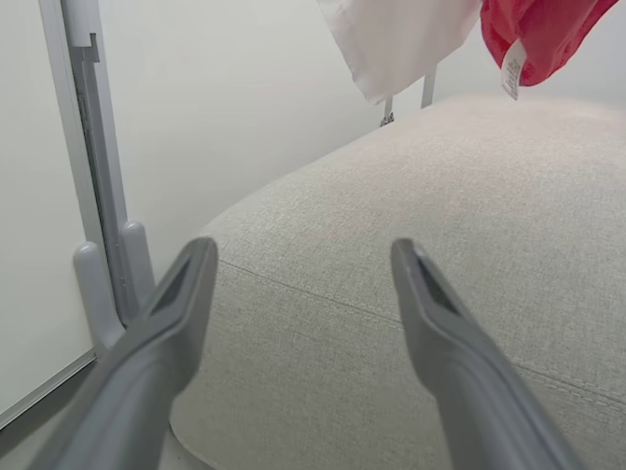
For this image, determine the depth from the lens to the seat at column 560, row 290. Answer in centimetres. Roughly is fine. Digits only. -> 32
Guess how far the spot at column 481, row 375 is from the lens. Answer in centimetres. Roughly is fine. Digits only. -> 6
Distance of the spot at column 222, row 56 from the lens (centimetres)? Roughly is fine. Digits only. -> 76
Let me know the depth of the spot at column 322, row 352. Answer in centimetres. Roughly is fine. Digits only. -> 34
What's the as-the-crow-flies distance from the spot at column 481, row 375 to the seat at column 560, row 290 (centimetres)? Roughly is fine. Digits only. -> 29
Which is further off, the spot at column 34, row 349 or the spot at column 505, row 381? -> spot at column 34, row 349
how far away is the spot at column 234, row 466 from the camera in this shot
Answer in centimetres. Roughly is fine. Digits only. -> 44
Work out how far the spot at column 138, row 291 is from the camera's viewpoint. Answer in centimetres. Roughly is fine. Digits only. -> 71
